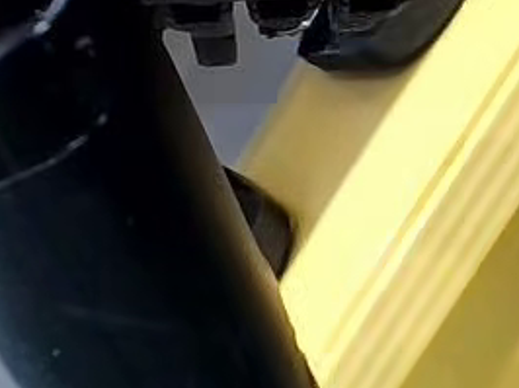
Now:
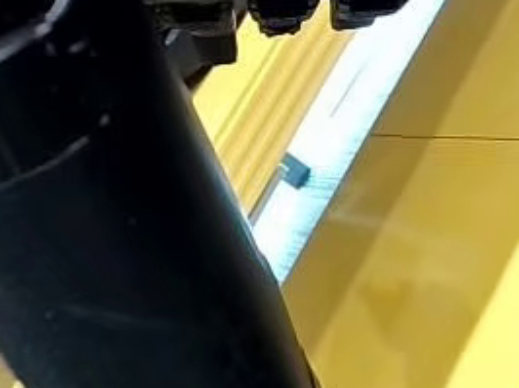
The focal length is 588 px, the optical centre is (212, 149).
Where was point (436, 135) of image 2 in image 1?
out of view
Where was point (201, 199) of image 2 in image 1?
on the gripper
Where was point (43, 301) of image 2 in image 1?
on the gripper
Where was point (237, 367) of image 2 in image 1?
on the gripper
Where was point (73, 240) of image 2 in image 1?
on the gripper
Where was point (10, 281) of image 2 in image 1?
on the gripper
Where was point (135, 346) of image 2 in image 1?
on the gripper
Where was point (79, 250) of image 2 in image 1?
on the gripper
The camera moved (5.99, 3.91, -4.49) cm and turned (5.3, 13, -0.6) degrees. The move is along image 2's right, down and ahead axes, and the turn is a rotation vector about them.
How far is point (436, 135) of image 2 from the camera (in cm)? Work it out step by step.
Match in image 1: out of view, so can't triangulate
Depth ≈ 81.5 cm
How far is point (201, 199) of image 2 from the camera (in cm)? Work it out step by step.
Match in image 1: it moves with the camera, so can't triangulate
Depth ≈ 6.7 cm
